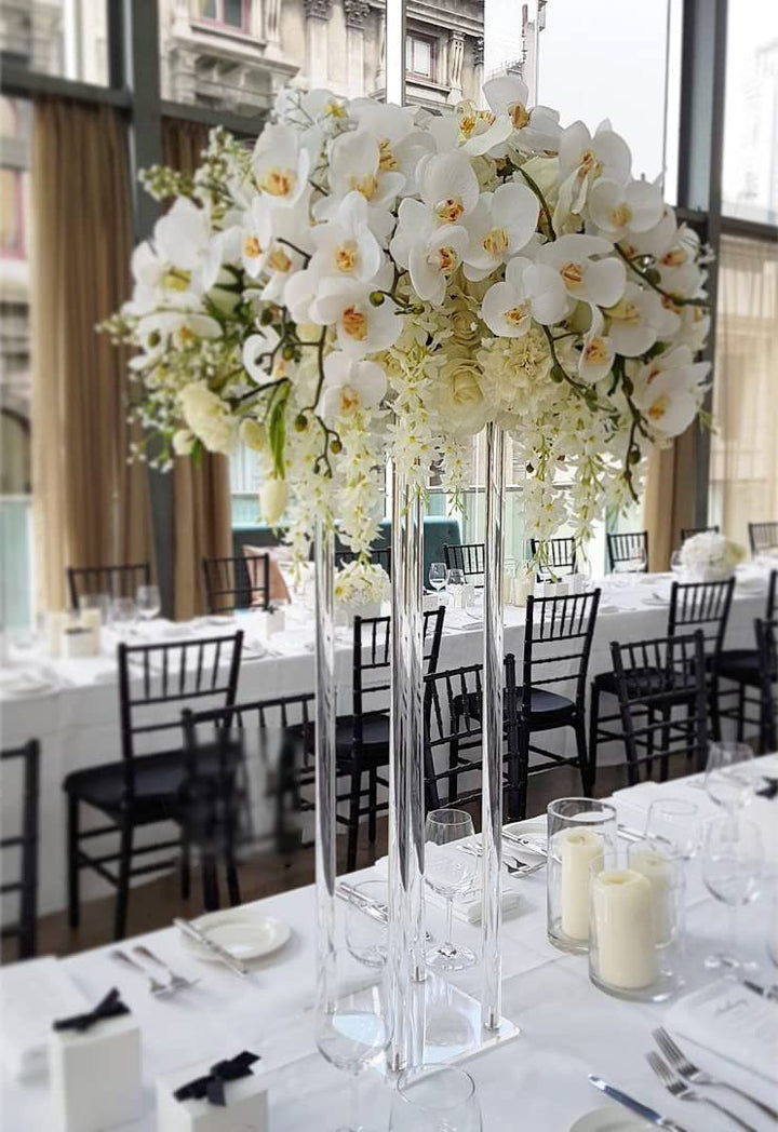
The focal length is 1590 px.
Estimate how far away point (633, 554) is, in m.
2.271
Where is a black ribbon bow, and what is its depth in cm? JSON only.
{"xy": [217, 1079], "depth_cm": 166.3}
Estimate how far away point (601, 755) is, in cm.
228.7
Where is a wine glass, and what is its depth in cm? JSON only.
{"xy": [448, 879], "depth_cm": 200.0}
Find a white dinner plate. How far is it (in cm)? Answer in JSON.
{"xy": [239, 935], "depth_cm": 180.4}
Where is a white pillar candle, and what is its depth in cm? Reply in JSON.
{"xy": [624, 929], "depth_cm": 192.4}
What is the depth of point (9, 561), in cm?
159.1
